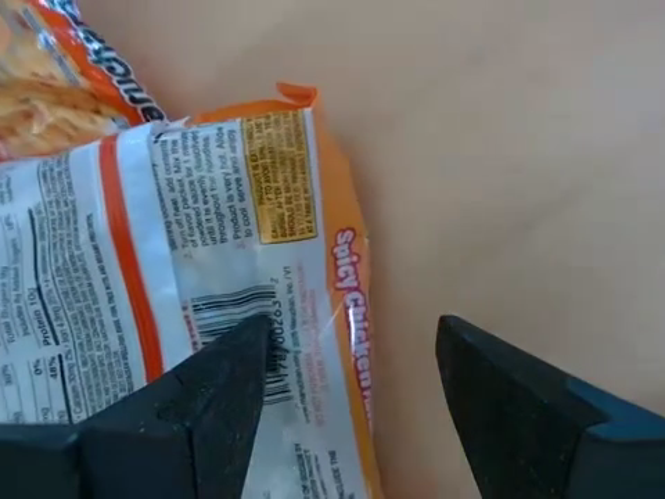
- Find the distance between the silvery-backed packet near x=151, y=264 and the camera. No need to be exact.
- 11 centimeters
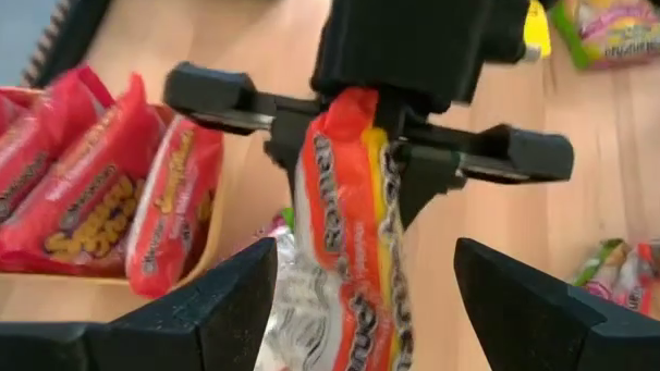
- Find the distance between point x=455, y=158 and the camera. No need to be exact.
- 15 centimeters
